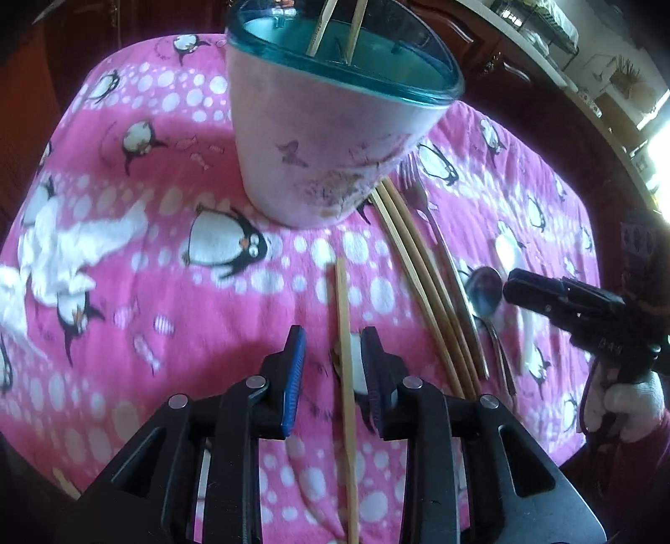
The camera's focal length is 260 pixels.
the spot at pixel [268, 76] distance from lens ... 0.068 m.
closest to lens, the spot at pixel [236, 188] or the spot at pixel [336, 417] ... The spot at pixel [336, 417].
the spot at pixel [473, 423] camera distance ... 0.063 m.
